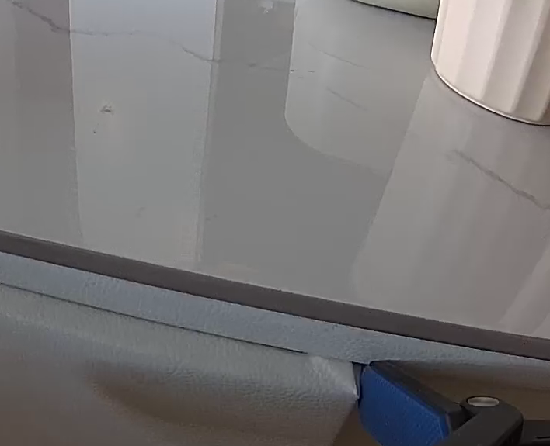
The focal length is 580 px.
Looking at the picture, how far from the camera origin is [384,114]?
0.22 metres

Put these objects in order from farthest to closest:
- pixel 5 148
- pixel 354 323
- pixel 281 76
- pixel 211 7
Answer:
pixel 211 7 > pixel 281 76 > pixel 5 148 > pixel 354 323

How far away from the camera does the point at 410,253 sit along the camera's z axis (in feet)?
0.51

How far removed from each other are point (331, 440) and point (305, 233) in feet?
0.18

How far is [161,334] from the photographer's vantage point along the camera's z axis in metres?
0.14

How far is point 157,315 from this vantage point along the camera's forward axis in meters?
0.14

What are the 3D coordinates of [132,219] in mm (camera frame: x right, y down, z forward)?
(-37, -1, 148)

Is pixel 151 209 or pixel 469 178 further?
pixel 469 178

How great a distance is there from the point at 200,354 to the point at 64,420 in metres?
0.05

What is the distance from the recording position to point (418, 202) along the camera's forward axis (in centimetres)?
17.5

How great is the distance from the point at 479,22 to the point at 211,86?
13.0cm

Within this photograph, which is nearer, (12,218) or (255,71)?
(12,218)

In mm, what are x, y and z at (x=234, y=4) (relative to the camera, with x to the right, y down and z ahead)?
(-19, -121, 303)

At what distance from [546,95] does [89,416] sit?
0.793ft

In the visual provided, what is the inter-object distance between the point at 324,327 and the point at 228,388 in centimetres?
2.8

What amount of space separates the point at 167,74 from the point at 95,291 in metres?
0.11

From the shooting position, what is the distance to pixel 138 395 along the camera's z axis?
139 mm

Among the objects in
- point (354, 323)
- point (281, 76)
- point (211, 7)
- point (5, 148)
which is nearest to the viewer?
point (354, 323)

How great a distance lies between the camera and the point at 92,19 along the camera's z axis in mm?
262

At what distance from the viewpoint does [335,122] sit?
0.21 meters

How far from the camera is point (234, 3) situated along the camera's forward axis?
30.3 centimetres

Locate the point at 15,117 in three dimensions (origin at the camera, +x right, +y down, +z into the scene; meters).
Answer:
(-0.088, -0.037, 0.180)
